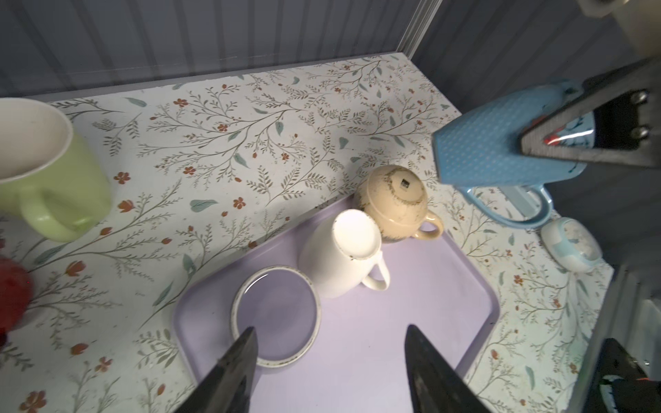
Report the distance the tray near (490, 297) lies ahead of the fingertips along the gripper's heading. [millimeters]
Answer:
Around 202 mm.
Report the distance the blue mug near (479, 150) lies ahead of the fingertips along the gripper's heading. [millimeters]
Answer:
Around 139 mm.
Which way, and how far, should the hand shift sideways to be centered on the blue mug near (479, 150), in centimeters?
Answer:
13.3 cm right.
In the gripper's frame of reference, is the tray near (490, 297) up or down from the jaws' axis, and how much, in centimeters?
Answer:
19.5 cm down.
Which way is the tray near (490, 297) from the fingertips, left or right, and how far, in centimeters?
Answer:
25.4 cm right.
